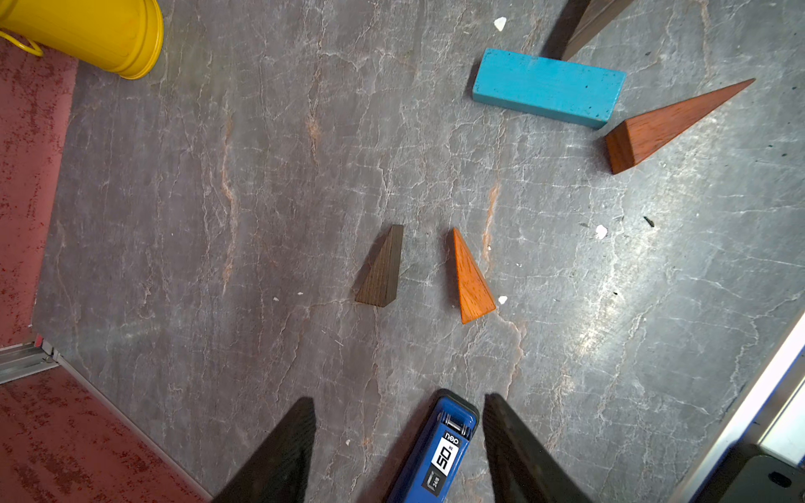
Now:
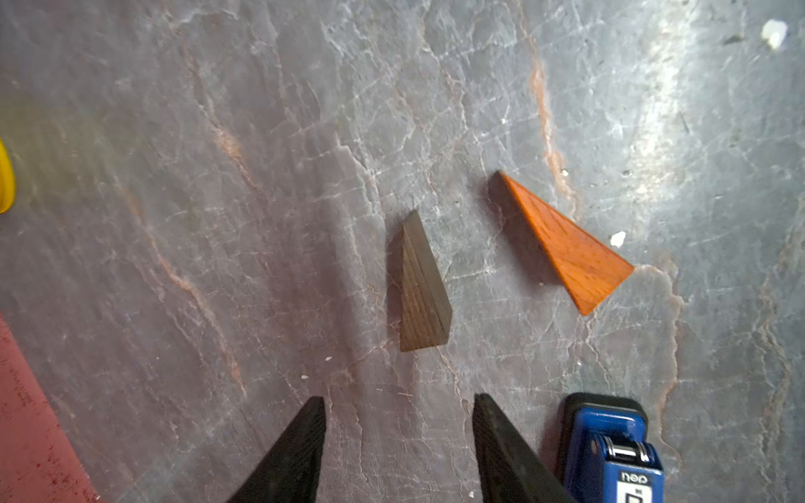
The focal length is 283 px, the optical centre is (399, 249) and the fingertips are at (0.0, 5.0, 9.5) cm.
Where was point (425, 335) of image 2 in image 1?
[373, 296]
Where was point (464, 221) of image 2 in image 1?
[426, 247]
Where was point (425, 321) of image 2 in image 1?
[378, 287]
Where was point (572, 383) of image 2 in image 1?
[445, 381]
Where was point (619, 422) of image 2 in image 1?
[461, 414]
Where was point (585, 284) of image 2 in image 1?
[469, 305]
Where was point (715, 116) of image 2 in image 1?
[566, 257]
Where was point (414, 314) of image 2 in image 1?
[373, 280]
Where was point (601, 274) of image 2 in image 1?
[479, 303]
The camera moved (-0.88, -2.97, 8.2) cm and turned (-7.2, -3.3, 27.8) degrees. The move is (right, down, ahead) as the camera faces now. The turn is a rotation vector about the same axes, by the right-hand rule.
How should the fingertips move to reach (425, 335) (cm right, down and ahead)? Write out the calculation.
In image 1: (373, 296)
Lens distortion: small
With the camera's turn undone = (373, 296) rotated by (7.2, 3.3, -27.8) degrees = (405, 264)
Parallax in y = 264 − 335 = -71 px
Pixels from centre = 264 − 249 = 15 px
Depth = (focal length × move down − pixels from centre × move ahead) ÷ parallax = (283 × (-2.97) − 15 × 8.2) ÷ (-71) = (-840.51 − 123) ÷ (-71) = -963.51 ÷ (-71) = 13.6 cm
Right of the camera ≈ 1.2 cm
Down from the camera ≈ 3.9 cm
From the fingertips = (right, down, depth) − fingertips = (1.2, 3.9, 13.6) − (0.0, 5.0, 9.5) = (1.2, -1.1, 4.1) cm
Between the fingers? no
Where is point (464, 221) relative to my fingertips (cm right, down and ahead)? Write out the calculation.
In image 1: (426, 247)
Lens distortion: small
With the camera's turn undone = (426, 247) rotated by (7.2, 3.3, -27.8) degrees = (430, 196)
Parallax in x = 430 − 464 = -34 px
Pixels from centre = 430 − 399 = 31 px
Depth = (focal length × move right − pixels from centre × move ahead) ÷ parallax = (283 × (-0.88) − 31 × 8.2) ÷ (-34) = (-249.04 − 254.2) ÷ (-34) = -503.24 ÷ (-34) = 14.8 cm
Right of the camera = (x − centre x) × depth ÷ focal length = (464 − 399) × 14.8 ÷ 283 = 3.4 cm
Down from the camera = (y − centre y) × depth ÷ focal length = (221 − 249) × 14.8 ÷ 283 = -1.5 cm
From the fingertips = (right, down, depth) − fingertips = (3.4, -1.5, 14.8) − (0.0, 5.0, 9.5) = (3.4, -6.5, 5.3) cm
Between the fingers? no
